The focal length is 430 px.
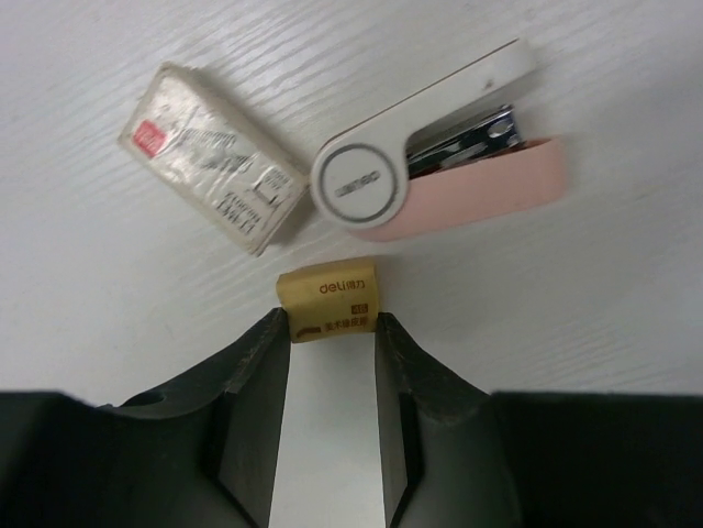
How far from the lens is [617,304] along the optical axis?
139 millimetres

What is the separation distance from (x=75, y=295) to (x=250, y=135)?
0.339ft

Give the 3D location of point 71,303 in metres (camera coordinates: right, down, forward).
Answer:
(-0.110, 0.013, 0.170)

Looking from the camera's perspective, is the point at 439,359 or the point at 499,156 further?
the point at 439,359

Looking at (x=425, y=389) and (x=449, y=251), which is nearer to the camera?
(x=425, y=389)

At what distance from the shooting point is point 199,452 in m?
0.06

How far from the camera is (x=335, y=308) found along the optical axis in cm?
14.1

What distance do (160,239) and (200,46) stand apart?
66mm

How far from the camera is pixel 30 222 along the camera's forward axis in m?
0.16

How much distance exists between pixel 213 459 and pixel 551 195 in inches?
3.93

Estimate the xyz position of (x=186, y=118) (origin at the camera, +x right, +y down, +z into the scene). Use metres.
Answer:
(-0.047, -0.044, 0.124)

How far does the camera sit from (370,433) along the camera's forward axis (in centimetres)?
17.1

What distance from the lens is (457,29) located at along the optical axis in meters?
0.12

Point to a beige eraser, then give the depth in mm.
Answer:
(331, 300), 140 mm

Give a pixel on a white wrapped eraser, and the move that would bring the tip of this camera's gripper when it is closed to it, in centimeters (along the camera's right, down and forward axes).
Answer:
(214, 160), offset (-3.4, -5.0, -2.3)

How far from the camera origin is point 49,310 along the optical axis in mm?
173

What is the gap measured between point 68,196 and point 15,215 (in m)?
0.03

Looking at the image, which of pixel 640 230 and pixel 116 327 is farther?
pixel 116 327

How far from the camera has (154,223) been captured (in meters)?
0.15
